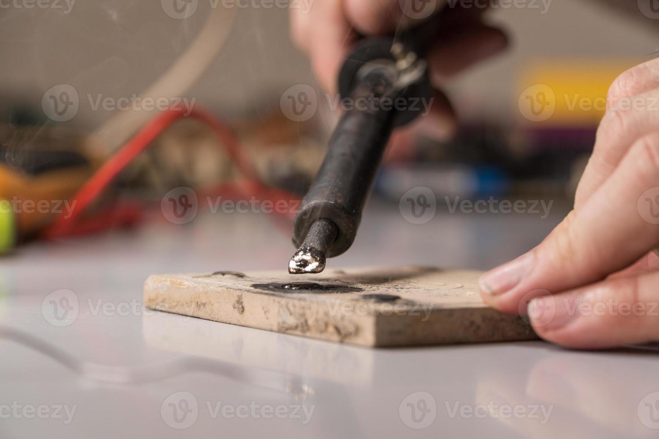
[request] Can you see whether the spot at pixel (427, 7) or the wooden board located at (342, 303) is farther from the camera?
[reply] The spot at pixel (427, 7) is the more distant one.
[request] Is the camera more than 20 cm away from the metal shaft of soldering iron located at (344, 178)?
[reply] yes
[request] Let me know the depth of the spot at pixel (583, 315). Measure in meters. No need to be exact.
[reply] Maybe 0.27 m.
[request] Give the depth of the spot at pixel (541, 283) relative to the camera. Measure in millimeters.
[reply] Approximately 277 mm.
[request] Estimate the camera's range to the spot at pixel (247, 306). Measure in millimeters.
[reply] Close to 291 mm.
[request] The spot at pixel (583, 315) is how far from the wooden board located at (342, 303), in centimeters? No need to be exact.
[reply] Somewhere around 6 cm.
